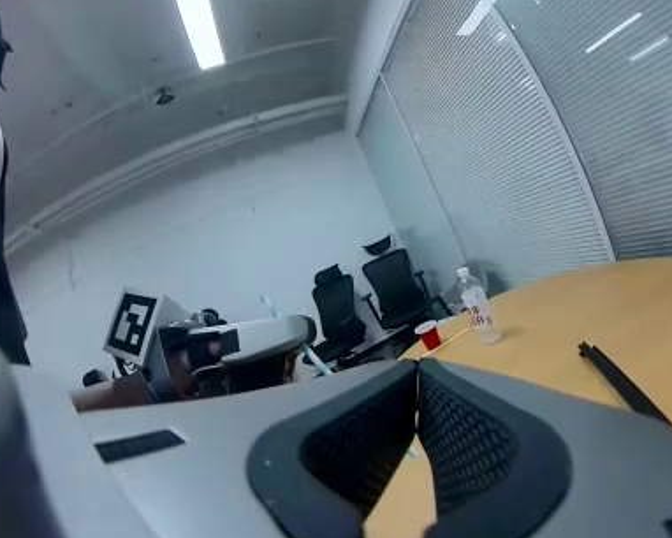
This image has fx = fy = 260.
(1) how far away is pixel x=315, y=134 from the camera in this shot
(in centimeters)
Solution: 296 centimeters
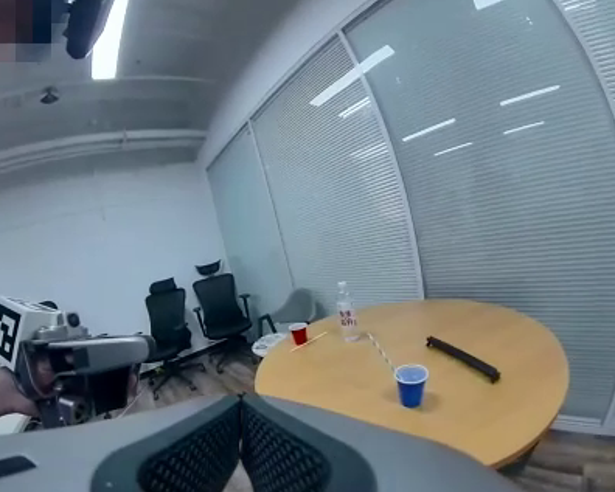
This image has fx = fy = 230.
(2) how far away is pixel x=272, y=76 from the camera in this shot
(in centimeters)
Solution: 172 centimeters
